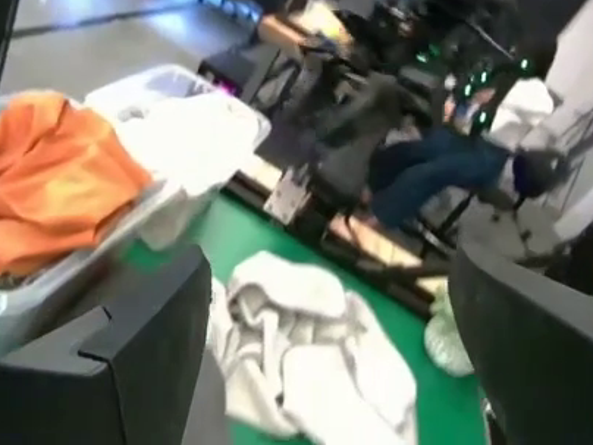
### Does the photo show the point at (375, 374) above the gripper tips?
No

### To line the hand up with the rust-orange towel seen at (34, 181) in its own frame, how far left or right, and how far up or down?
Left by 23 centimetres and down by 8 centimetres

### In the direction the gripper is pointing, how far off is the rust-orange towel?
29 centimetres

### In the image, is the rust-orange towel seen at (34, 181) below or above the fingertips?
Above

